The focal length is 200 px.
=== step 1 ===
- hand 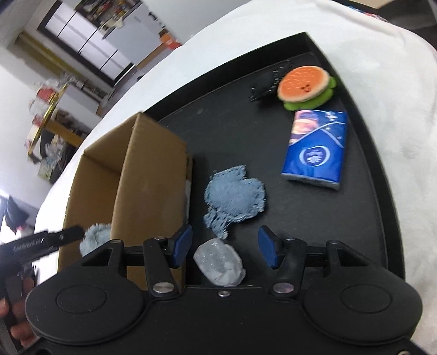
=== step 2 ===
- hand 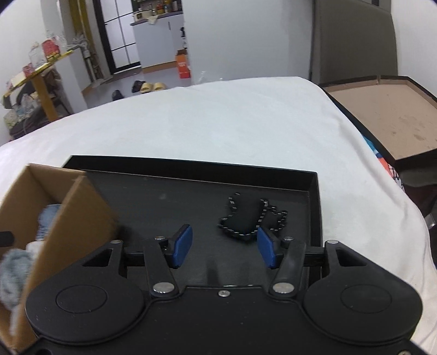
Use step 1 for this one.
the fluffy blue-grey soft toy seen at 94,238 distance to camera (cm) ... 17.5
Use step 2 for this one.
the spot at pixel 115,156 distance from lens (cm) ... 26.4
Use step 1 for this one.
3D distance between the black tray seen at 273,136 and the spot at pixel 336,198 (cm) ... 9.1
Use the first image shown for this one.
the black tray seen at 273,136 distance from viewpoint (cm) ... 20.5
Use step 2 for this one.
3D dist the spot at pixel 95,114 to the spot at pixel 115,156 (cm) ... 35.1
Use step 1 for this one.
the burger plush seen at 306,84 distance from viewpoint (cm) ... 17.1
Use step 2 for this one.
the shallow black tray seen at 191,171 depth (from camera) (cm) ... 25.0
